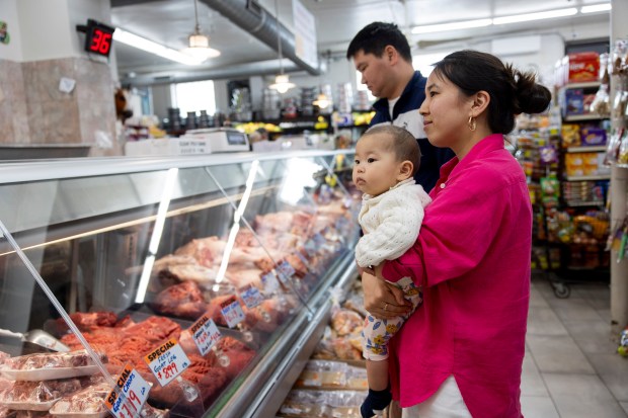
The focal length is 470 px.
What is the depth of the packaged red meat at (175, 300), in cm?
227.5
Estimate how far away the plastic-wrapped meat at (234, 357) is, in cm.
202.0
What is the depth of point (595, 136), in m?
5.883
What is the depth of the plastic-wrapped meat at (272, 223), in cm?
360.9
